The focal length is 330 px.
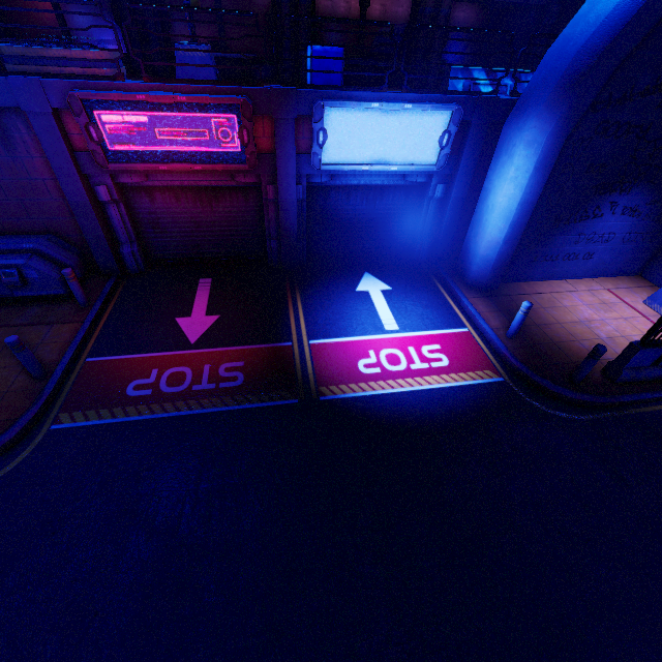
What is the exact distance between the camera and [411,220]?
37.2 feet

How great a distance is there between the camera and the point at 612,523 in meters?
5.46

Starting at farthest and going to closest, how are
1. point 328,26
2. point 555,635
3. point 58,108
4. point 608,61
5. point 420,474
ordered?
point 328,26
point 58,108
point 608,61
point 420,474
point 555,635

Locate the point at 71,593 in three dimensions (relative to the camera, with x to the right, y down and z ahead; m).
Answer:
(-3.49, 3.53, 4.46)

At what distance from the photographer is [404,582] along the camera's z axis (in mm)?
4727

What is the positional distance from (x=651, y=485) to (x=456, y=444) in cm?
343

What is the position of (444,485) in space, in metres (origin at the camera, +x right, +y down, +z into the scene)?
(1.98, 2.71, 5.80)

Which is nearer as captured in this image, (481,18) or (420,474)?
(420,474)

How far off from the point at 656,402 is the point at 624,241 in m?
5.53

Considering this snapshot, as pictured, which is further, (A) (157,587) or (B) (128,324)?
(B) (128,324)

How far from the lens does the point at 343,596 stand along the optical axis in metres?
4.58

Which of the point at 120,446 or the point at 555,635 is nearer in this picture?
the point at 555,635

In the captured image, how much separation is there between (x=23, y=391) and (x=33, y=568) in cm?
350

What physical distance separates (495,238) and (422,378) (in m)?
4.66

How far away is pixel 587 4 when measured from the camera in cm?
690

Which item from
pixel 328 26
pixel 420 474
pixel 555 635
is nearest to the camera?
pixel 555 635

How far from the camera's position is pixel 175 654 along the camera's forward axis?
4.07m

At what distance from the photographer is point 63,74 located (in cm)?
704

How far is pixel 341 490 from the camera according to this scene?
565 centimetres

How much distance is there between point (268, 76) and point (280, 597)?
50.5ft

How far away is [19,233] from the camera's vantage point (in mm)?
8992

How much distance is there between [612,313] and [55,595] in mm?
13550

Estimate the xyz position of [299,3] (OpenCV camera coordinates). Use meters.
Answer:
(-1.06, -10.96, 11.08)
